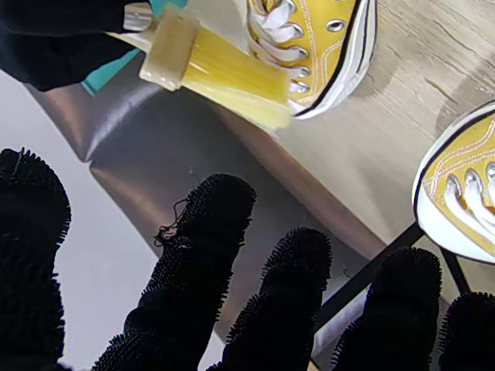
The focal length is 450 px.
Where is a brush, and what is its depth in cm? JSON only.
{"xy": [194, 61], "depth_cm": 22.5}
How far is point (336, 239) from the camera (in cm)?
56.0
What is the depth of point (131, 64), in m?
0.71
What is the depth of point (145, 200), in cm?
63.5
